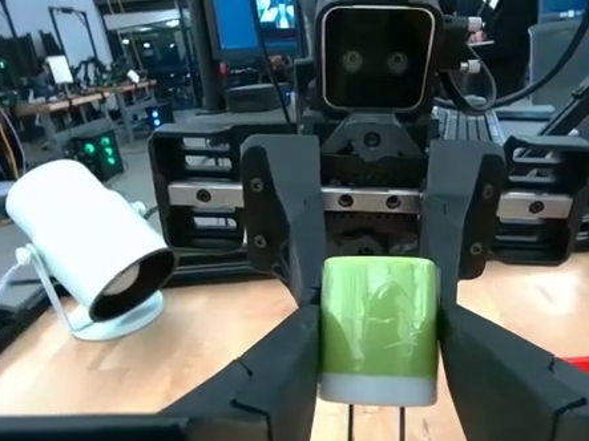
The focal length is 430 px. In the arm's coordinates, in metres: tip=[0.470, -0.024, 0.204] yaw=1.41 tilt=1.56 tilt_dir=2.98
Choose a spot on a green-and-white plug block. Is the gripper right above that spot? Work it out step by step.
Green-and-white plug block: at (379, 331)
Where the gripper would land: (376, 318)
Gap right in the image: about -0.001 m
Gap up in the image: about -0.009 m
Image right, in the arm's axes = (cos(yaw), sin(yaw)) = (cos(1.41), sin(1.41)) = (0.160, 0.987)
Image up, in the arm's axes = (-sin(yaw), cos(yaw)) = (-0.987, 0.160)
Move = gap right * image right + gap up * image up = -0.001 * (0.160, 0.987) + (-0.009) * (-0.987, 0.160) = (0.009, -0.002) m
Target = tip + move = (0.470, -0.024) + (0.009, -0.002) = (0.479, -0.026) m
Length of the move = sqrt(0.009^2 + (-0.002)^2) = 0.009 m
Lined up (within 0.02 m)? 0.009 < 0.02, so yes
